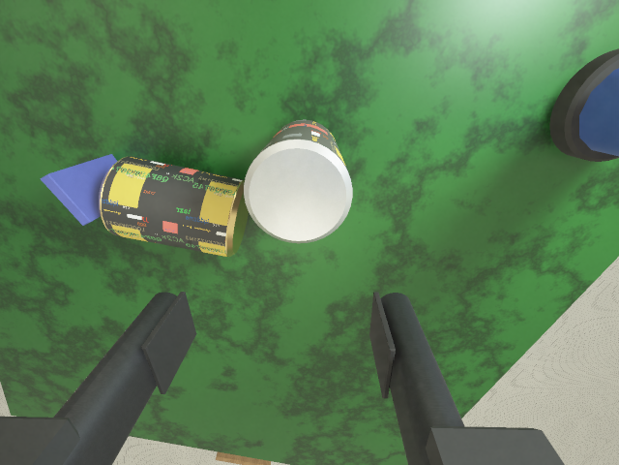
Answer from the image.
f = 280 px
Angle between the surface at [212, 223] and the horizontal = 15°
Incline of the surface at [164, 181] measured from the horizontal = 57°
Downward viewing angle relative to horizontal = 63°
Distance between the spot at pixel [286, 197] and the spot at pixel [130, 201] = 14 cm
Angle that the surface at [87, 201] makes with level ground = 90°
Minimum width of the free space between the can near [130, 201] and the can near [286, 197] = 2 cm
